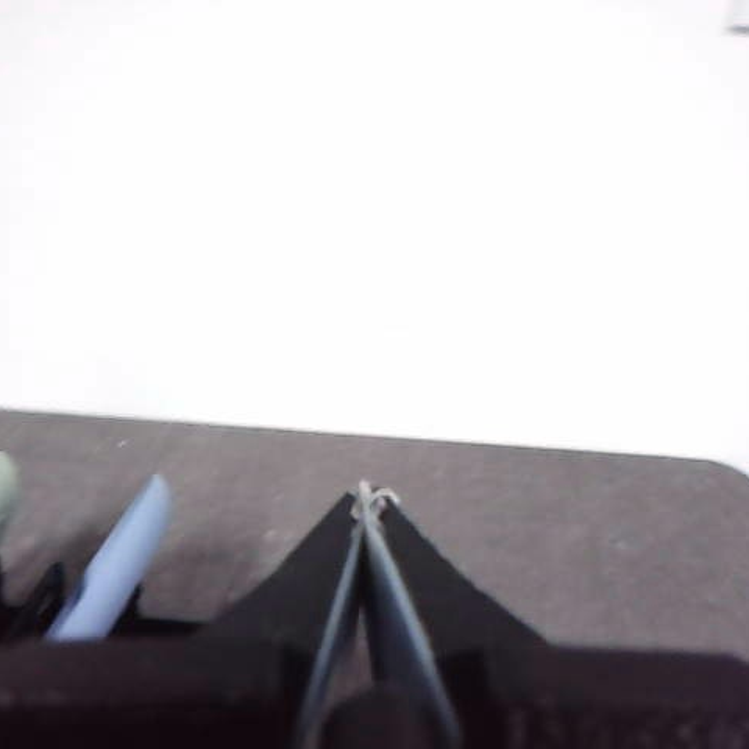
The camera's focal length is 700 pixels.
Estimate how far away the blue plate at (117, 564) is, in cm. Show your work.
True size ~ 3.2 cm
Edge pixels: (97, 552), (141, 579)
Size in pixels = sqrt((141 - 97)**2 + (579 - 552)**2) = 52 px
Depth = focal length * true size / size in pixels = 700 * 3.2 / 52 = 43.1 cm
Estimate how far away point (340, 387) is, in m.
0.835
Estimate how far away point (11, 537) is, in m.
0.676
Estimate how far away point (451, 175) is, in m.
0.709
